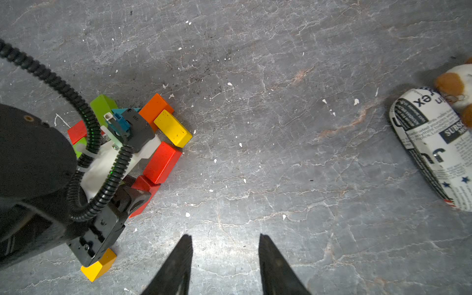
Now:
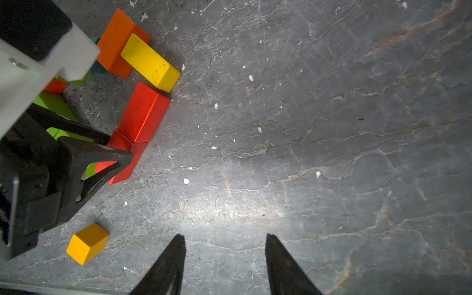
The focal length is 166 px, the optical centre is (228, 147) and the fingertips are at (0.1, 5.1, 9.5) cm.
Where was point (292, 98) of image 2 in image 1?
[267, 161]
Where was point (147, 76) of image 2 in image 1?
[170, 138]
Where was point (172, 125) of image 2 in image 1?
[181, 171]
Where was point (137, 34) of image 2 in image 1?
[167, 110]
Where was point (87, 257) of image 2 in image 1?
[97, 275]
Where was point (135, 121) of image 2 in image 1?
[156, 169]
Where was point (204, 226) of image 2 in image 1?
[198, 253]
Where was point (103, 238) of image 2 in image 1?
[112, 259]
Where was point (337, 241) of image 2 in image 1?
[297, 271]
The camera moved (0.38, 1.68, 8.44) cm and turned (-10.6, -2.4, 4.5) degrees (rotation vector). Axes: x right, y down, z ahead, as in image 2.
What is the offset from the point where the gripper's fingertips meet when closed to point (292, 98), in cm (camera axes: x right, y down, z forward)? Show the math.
In image 1: (267, 161)
Lens distortion: small, but non-square pixels can throw off triangulation
Depth by eye: about 18.5 cm
Right of the camera: about 7.2 cm
Down from the camera: about -5.2 cm
From the fingertips = (right, down, depth) - fingertips = (7.2, -5.2, 18.5) - (0.1, 5.1, 9.5) = (7.1, -10.3, 9.0) cm
Between the fingers? no
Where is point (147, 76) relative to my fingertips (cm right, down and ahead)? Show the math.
In image 1: (170, 138)
Lens distortion: small, but non-square pixels can throw off triangulation
Depth by eye: about 18.4 cm
Right of the camera: about -9.0 cm
Down from the camera: about -7.4 cm
From the fingertips = (right, down, depth) - fingertips = (-9.0, -7.4, 18.4) - (0.1, 5.1, 9.5) = (-9.1, -12.5, 8.9) cm
Between the fingers? no
